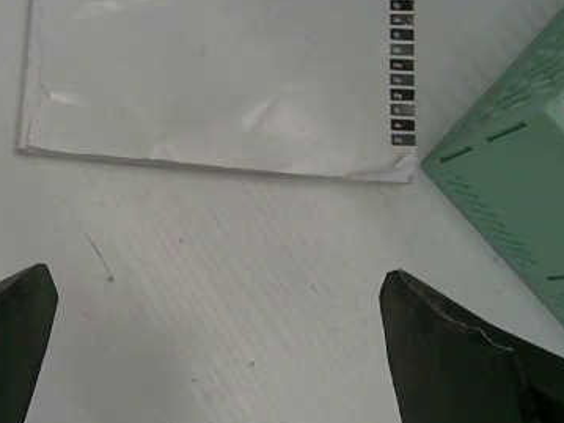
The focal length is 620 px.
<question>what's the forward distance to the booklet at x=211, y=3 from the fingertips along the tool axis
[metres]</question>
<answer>0.180 metres from the fingertips.</answer>
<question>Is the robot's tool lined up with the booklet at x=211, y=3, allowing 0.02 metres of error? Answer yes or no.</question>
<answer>no</answer>
